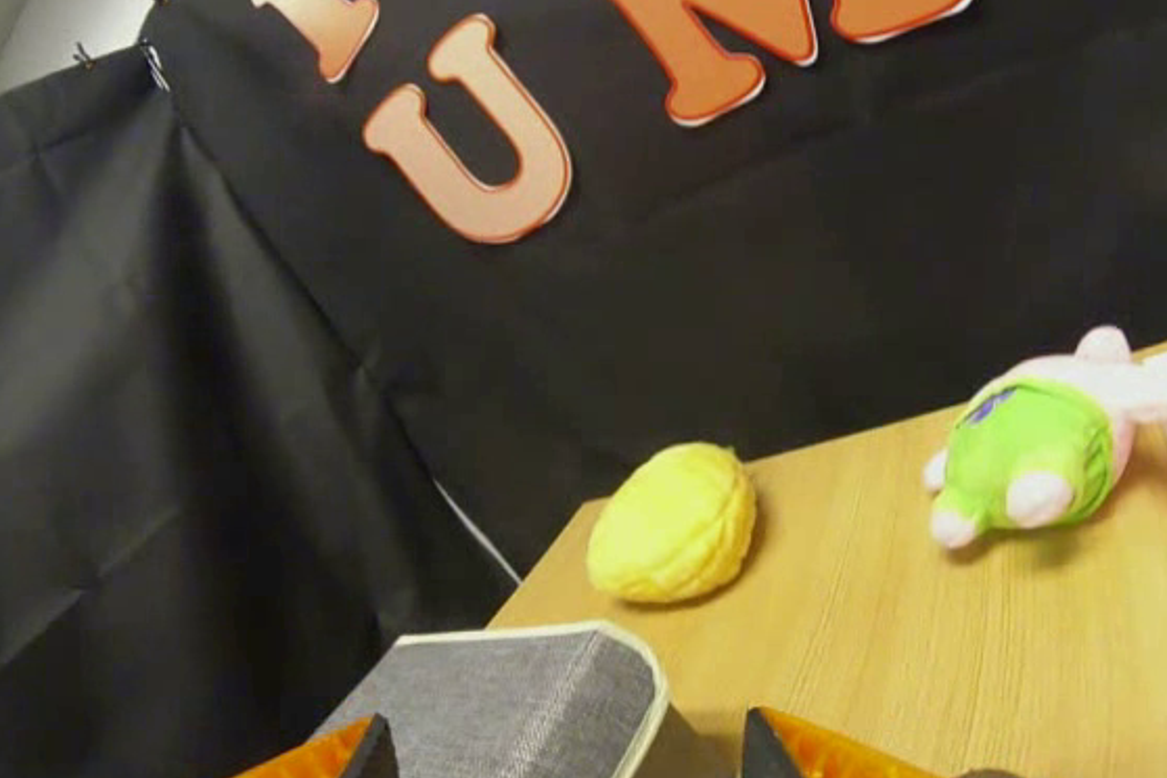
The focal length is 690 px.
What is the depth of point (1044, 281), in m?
0.55
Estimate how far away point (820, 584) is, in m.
0.51
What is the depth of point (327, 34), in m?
0.81
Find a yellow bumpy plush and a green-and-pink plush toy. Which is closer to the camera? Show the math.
Yellow bumpy plush: at (674, 521), depth ≈ 57.3 cm
Green-and-pink plush toy: at (1046, 448), depth ≈ 33.4 cm
Depths: 33.4 < 57.3
Closer to the camera: green-and-pink plush toy
